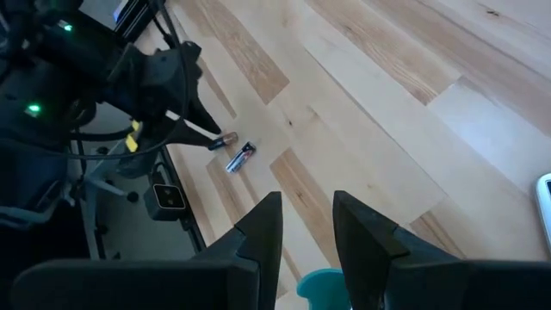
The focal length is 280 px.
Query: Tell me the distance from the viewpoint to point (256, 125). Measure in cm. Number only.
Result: 38.8
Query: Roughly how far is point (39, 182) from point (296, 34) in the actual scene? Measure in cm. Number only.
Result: 195.7
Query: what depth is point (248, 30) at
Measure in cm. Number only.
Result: 44.0
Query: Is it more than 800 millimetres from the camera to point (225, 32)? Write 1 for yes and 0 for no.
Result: 0
